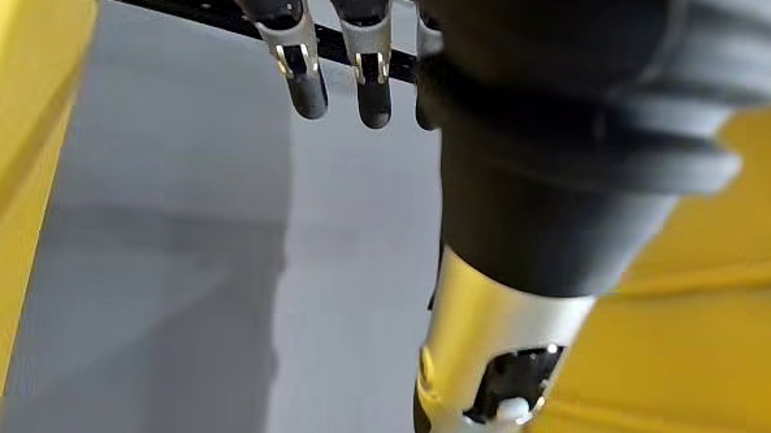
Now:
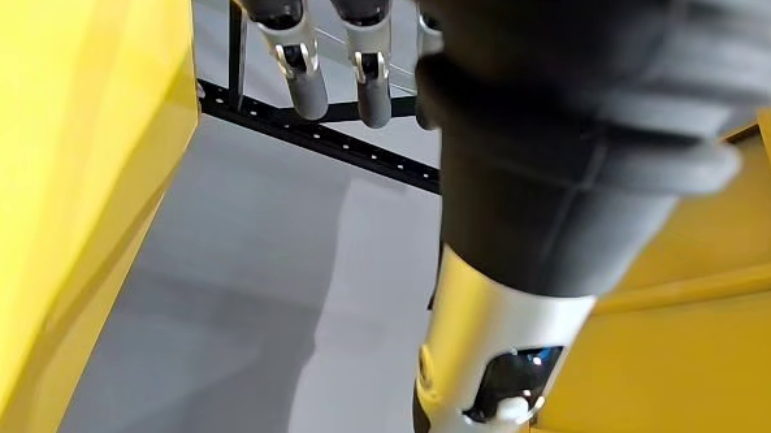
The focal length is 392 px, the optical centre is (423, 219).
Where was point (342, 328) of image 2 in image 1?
[313, 241]
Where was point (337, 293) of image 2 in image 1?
[301, 206]
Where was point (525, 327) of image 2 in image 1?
on the gripper
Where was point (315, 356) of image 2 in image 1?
[288, 271]
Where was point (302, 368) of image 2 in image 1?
[276, 284]
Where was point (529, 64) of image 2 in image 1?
on the gripper
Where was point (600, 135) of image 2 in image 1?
on the gripper
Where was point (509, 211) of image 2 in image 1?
on the gripper
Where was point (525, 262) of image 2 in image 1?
on the gripper
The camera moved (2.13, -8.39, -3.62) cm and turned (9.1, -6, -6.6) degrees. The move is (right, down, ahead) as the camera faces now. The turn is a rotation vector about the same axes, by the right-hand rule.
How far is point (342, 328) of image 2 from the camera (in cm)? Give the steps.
Match in image 1: (313, 241)
Lens distortion: small
Corrected for the turn = (313, 241) rotated by (-9.1, 6, 6.6) degrees = (349, 293)
Shift in y = 293 − 328 = -35 px
Pixels from centre = 293 − 219 = 74 px
Depth = (focal length × move down − pixels from centre × move ahead) / shift = (392 × (-8.39) − 74 × (-3.62)) / (-35) = (-3288.88 − (-267.88)) / (-35) = -3021 / (-35) = 86.3 cm
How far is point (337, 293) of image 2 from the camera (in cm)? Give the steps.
Match in image 1: (301, 206)
Lens distortion: small
Corrected for the turn = (301, 206) rotated by (-9.1, 6, 6.6) degrees = (343, 257)
Shift in y = 257 − 293 = -36 px
Pixels from centre = 257 − 219 = 38 px
Depth = (focal length × move down − pixels from centre × move ahead) / shift = (392 × (-8.39) − 38 × (-3.62)) / (-36) = (-3288.88 − (-137.56)) / (-36) = -3151.32 / (-36) = 87.5 cm
